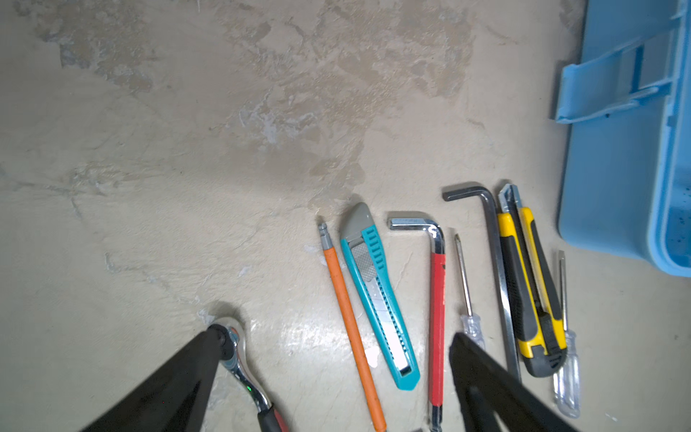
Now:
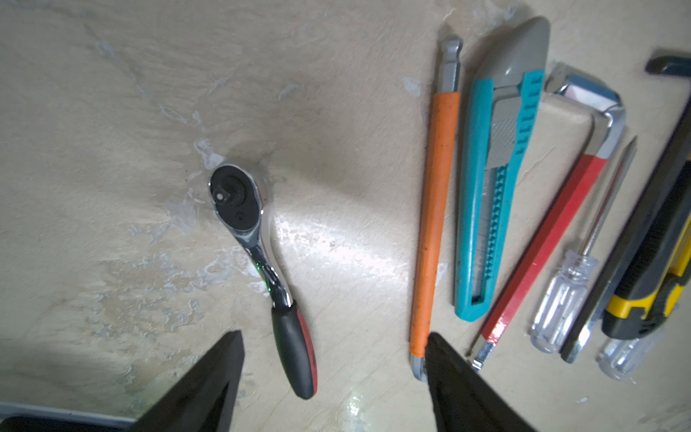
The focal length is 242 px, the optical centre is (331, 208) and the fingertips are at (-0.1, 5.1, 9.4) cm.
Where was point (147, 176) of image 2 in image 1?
[172, 339]
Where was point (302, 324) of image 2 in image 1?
[280, 422]
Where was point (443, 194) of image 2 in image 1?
[348, 302]
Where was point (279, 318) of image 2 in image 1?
[262, 420]
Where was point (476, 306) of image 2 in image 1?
[407, 376]
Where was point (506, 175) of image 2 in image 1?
[380, 282]
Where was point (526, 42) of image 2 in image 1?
[356, 216]
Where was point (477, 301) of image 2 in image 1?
[407, 372]
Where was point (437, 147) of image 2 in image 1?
[333, 277]
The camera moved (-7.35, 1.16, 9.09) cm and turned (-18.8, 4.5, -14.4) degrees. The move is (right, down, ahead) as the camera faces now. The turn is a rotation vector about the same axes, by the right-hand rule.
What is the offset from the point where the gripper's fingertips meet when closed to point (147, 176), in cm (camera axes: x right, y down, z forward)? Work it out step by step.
Same point in image 1: (172, 339)
Lens distortion: small, but non-square pixels can throw off triangulation
Estimated depth ≈ 11.9 cm
Right of the camera = (x - centre x) · depth / focal length = (147 - 331) · 11.9 / 242 = -9.0 cm
Down from the camera = (y - centre y) · depth / focal length = (176 - 208) · 11.9 / 242 = -1.6 cm
Offset = (right, down, depth) - fingertips = (-9.0, -1.6, 11.9) - (-0.1, 5.1, 9.4) = (-8.9, -6.7, 2.5) cm
Between the fingers? no
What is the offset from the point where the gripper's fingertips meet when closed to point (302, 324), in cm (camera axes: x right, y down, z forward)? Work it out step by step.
Same point in image 1: (280, 422)
Lens distortion: small
Without the rotation = (280, 422) rotated by (18.8, -4.5, 14.4) degrees = (236, 296)
Disparity in x = 236 - 302 = -66 px
Pixels from centre = 236 - 331 = -95 px
Depth = (focal length · move right - pixels from centre · move ahead) / disparity = (242 · (-7.35) - (-95) · 9.09) / (-66) = (-1778.7 - (-863.55)) / (-66) = -915.15 / (-66) = 13.9 cm
Right of the camera ≈ -1.7 cm
Down from the camera ≈ 6.2 cm
Offset = (right, down, depth) - fingertips = (-1.7, 6.2, 13.9) - (-0.1, 5.1, 9.4) = (-1.6, 1.1, 4.5) cm
Between the fingers? no
